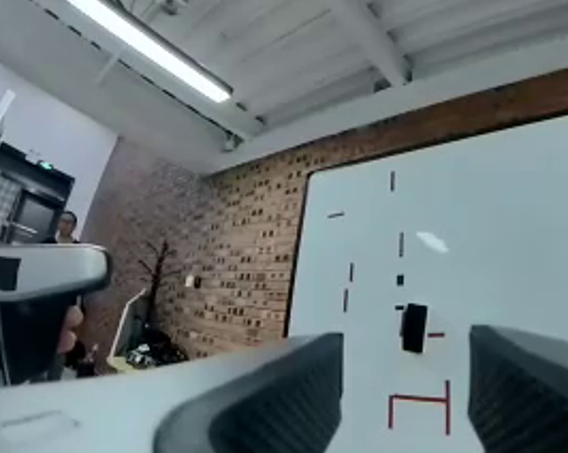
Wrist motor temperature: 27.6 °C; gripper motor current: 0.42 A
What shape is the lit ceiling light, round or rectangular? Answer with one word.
Rectangular
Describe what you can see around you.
A large whiteboard with red and black marks and a dark block on it is in front of the gripper. Behind it is a brick wall, with a white beamed ceiling and a long light above. A person and a dark coat stand are in the background on the left.
Which one's further back, the small dark block at (413, 330) or point (543, 298)?
The small dark block at (413, 330).
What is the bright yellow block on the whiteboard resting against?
The block is black, not yellow.
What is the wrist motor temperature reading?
27.6 °C
